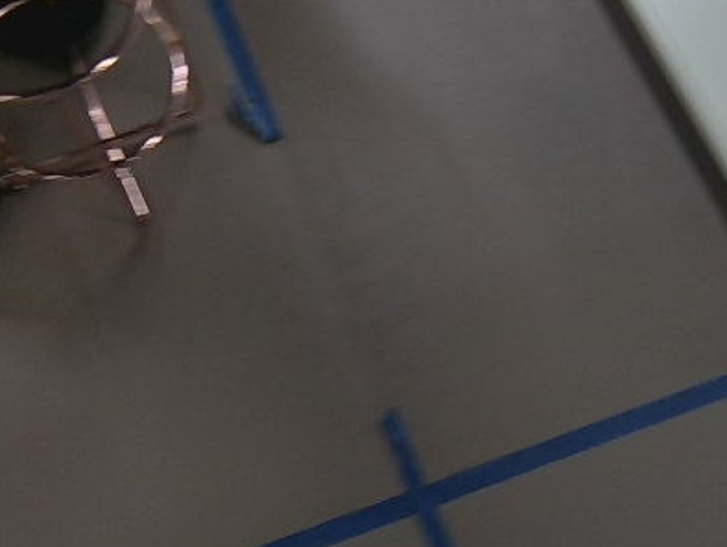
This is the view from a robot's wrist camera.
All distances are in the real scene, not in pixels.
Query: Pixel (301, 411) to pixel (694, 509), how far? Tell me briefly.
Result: That's roughly 17.2cm.
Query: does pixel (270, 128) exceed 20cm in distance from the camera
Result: yes
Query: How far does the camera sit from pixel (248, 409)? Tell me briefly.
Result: I'd say 35.3cm.
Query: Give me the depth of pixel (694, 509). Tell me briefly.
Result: 35.5cm.
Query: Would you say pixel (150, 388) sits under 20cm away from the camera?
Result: no
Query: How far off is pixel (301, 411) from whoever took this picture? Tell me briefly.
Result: Around 35.4cm.
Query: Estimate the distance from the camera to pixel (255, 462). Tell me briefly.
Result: Roughly 34.7cm.
